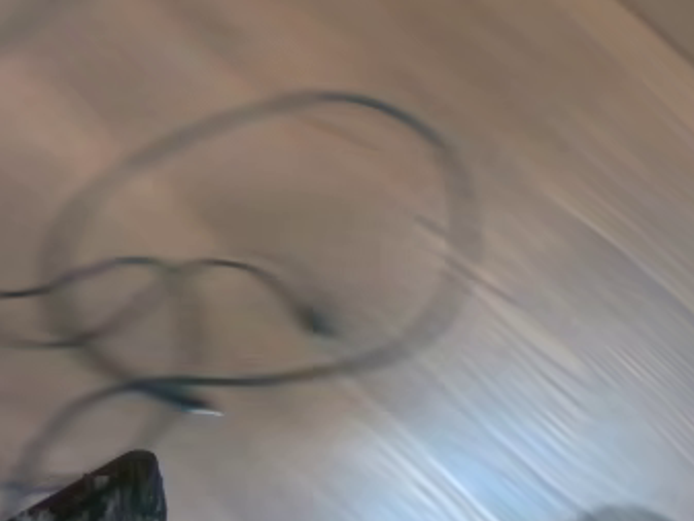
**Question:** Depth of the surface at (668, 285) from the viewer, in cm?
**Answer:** I'd say 48.6 centimeters.

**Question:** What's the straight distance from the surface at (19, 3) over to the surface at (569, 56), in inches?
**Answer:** I'd say 16.3 inches.

